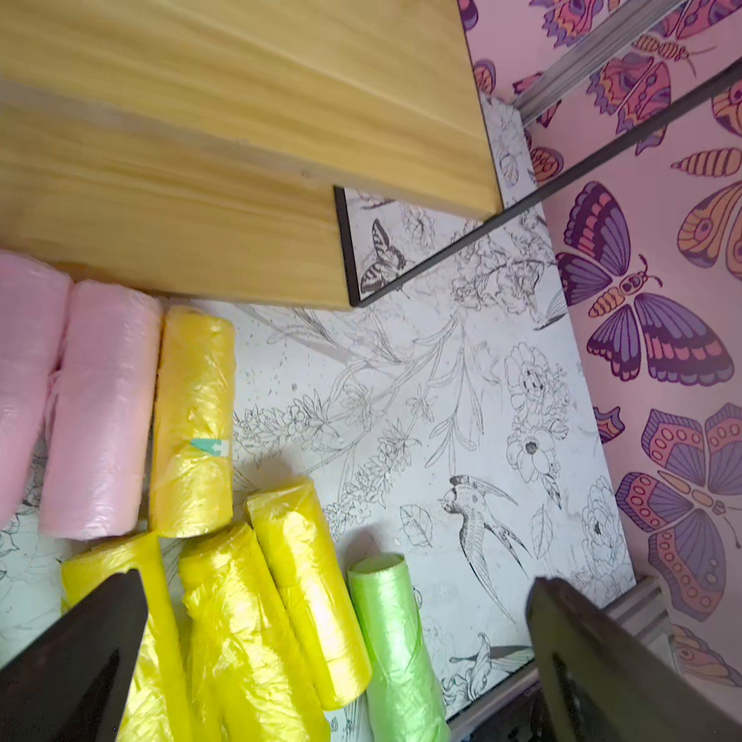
If the robot grabbed the yellow roll near column 287, row 516 when it meant to grab the green roll near column 406, row 707, did it err to the left or right?
Left.
To drag a selection box from the center of the yellow roll near column 287, row 516 to the center of the green roll near column 406, row 707 in top-origin pixel coordinates, would the y displacement be positive or negative?
Positive.
Gripper yanks the green roll near column 406, row 707 sideways, camera view: which way does it go, right or left?
Left.
If the image were displayed upside down on a monitor, which of the yellow roll near column 287, row 516 or the green roll near column 406, row 707 would a viewer see further up the screen?
The green roll.
